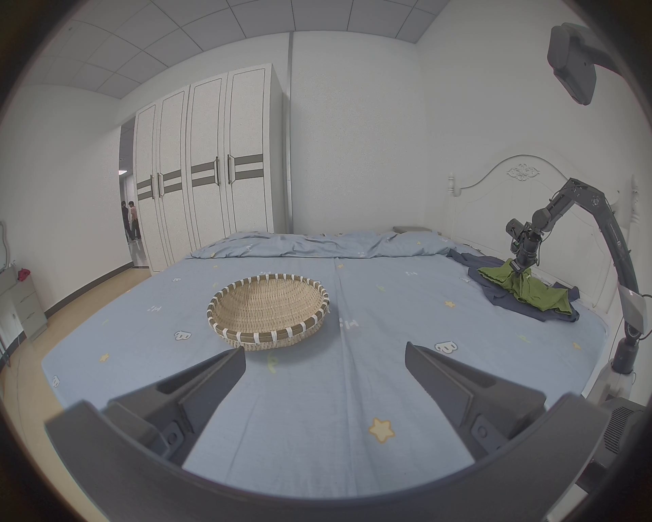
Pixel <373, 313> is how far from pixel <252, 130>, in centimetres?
151.3 centimetres
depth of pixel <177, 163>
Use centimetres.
113.4 centimetres
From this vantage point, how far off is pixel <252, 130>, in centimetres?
111.9 centimetres
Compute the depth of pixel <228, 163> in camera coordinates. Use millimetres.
1191 millimetres
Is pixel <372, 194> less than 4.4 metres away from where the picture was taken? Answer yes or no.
yes
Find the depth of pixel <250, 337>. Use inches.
9.7 inches
